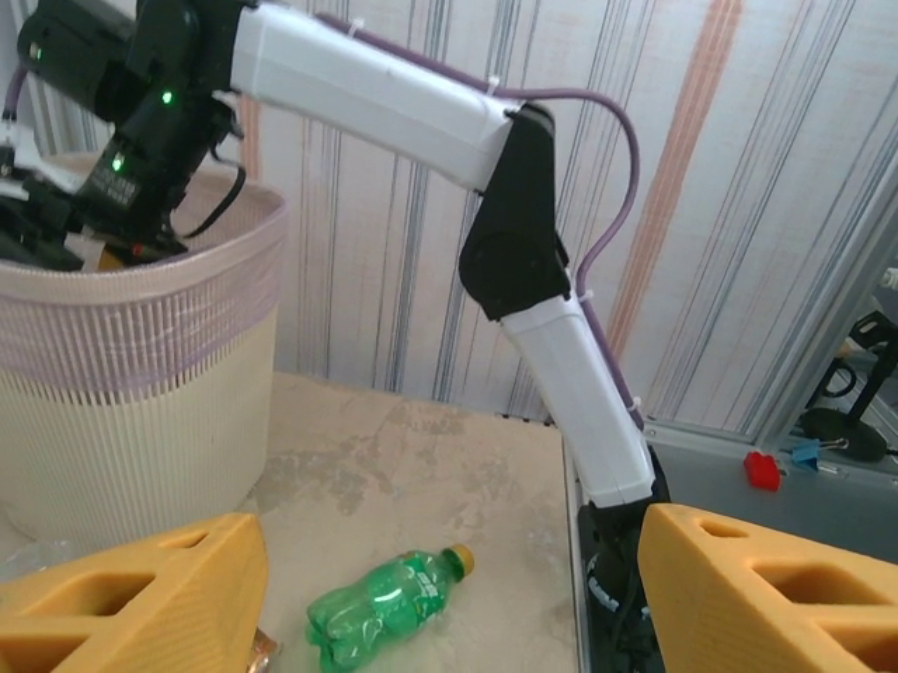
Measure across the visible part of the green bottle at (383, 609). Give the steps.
Real size ≈ 15.8 cm
Endpoints: (315, 645), (474, 562)
Apparent size = √((474 − 315)² + (645 − 562)²) = 179 px
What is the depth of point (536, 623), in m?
0.497
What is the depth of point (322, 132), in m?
0.683
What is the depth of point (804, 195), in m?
0.638
